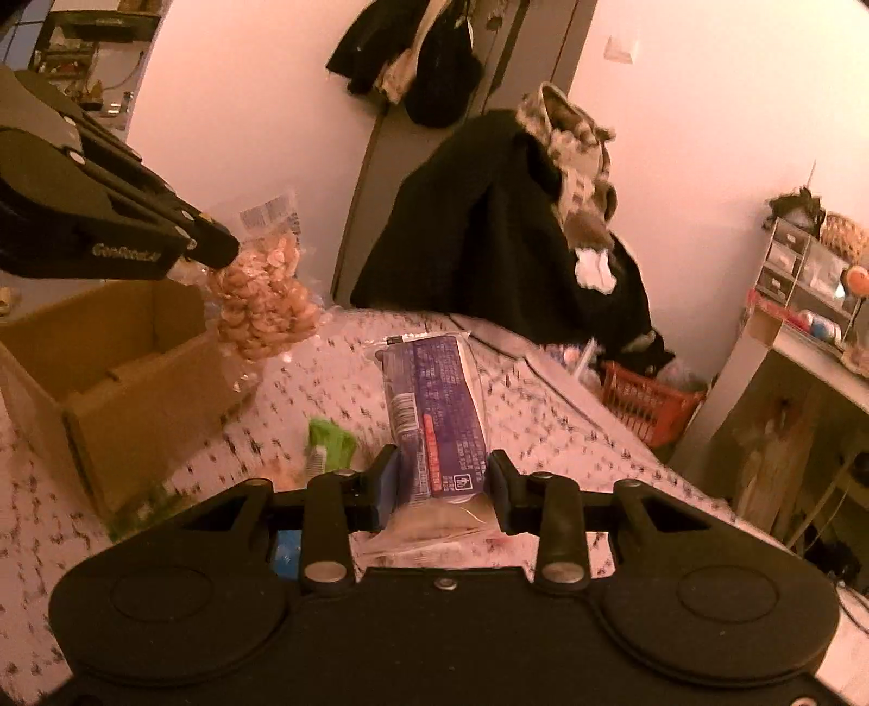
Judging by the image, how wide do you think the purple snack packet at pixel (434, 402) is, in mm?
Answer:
35 mm
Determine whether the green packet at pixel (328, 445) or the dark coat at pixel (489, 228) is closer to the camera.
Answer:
the green packet
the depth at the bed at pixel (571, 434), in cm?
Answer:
44.8 cm
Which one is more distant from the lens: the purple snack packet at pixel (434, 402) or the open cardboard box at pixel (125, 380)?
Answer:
the open cardboard box
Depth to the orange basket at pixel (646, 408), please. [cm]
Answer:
49.0 cm
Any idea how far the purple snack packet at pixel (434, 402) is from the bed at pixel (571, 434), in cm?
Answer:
33.3 cm
